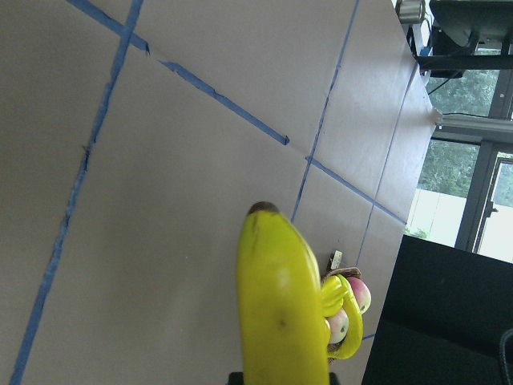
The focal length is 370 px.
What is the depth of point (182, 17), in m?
0.382
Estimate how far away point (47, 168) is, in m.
0.309
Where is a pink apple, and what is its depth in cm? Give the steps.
Location: (361, 290)
Edges: (355, 278), (367, 308)
Apparent size = sqrt((367 - 355)^2 + (308 - 278)^2) = 32 px
True size: about 7.3 cm
Distance = focal length * true size / apparent size = 370 * 7.3 / 32 = 84.4 cm
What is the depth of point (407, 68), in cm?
98.6
